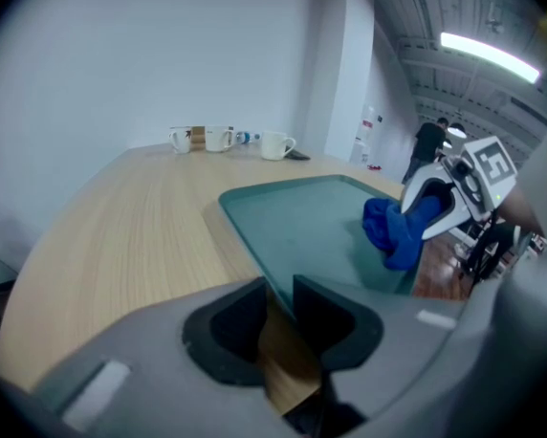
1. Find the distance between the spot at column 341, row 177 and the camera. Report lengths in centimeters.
Depth: 36.5 centimeters.
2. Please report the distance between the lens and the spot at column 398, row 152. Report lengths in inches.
Around 104.9 inches.
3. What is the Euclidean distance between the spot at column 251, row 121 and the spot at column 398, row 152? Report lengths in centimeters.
About 385.3 centimeters apart.
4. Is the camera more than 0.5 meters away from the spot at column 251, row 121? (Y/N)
Y
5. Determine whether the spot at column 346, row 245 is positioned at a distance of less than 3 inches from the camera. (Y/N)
N
